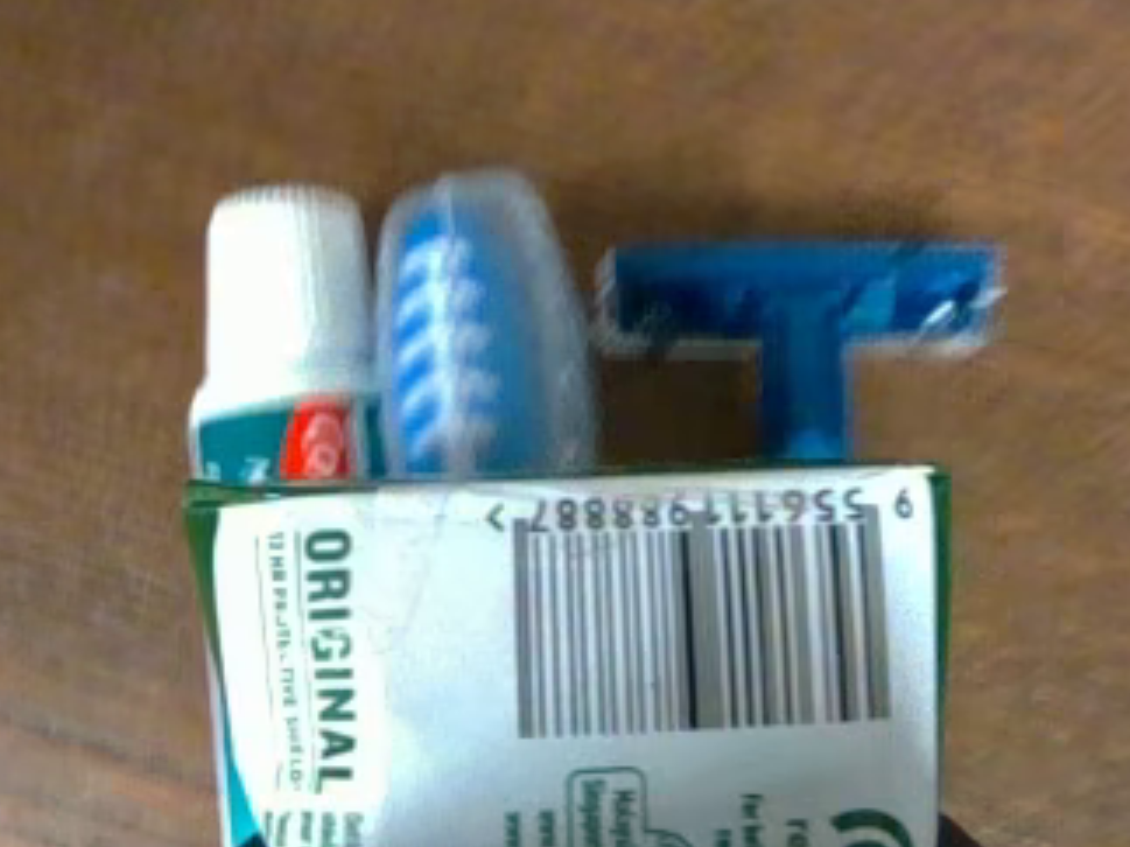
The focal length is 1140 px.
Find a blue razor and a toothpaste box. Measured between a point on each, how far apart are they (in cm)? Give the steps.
Blue razor: pixel (806, 299), depth ≈ 12.3 cm
Toothpaste box: pixel (582, 684), depth ≈ 8.1 cm
Difference across the image ≈ 4.1 cm
Depth difference = 12.3 − 8.1 = 4.2 cm
Total distance = √(difference across the image² + depth difference²) = √(4.1² + 4.2²) = 5.9 cm
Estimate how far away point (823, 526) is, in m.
0.08
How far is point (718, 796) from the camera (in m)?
0.08
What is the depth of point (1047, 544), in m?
0.13
